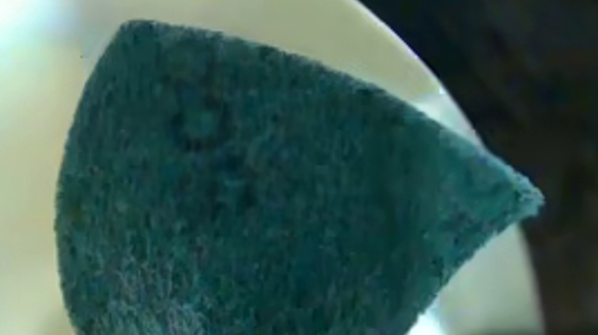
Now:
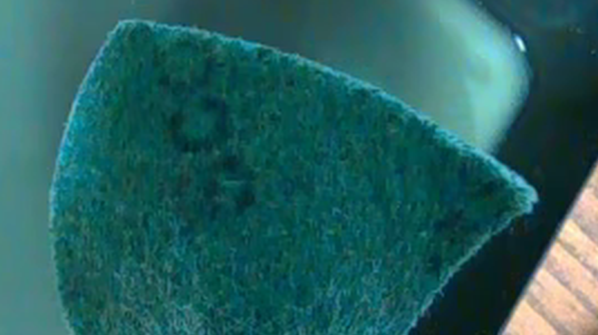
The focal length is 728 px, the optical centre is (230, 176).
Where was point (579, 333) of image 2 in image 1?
out of view
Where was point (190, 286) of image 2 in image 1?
moved
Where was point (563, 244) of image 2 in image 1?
out of view
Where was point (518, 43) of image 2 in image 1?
out of view
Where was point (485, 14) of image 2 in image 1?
out of view
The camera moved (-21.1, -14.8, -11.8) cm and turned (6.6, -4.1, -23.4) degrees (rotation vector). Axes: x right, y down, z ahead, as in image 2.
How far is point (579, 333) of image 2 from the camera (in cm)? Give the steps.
In image 1: out of view, so can't triangulate
Estimated depth: about 24.6 cm
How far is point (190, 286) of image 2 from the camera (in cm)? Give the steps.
In image 1: it moved, so can't triangulate
Estimated depth: about 9.3 cm
